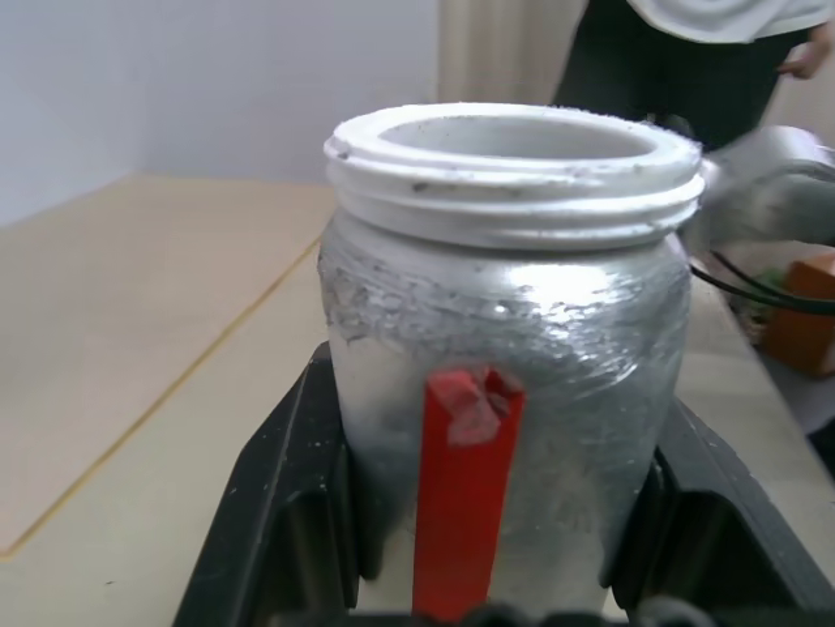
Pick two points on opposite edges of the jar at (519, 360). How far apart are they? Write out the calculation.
Real size ≈ 4.1 cm
Edges: (332, 350), (677, 370)
Size in pixels = sqrt((677 - 332)^2 + (370 - 350)^2) = 346 px
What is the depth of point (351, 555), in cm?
6.6
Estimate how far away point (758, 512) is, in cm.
5.7
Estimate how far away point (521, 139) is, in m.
0.073
